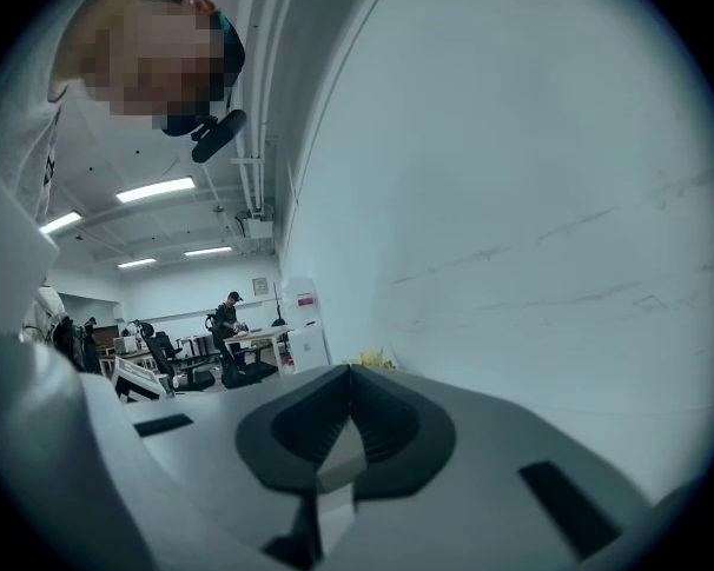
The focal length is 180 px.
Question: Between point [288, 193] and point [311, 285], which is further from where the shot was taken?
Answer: point [288, 193]

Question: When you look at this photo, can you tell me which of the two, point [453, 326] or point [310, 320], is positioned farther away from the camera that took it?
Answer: point [310, 320]

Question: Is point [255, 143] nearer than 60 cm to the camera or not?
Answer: no

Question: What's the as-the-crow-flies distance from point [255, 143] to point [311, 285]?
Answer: 152 cm

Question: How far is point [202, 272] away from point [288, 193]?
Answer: 391 cm

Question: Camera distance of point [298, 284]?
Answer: 142 cm

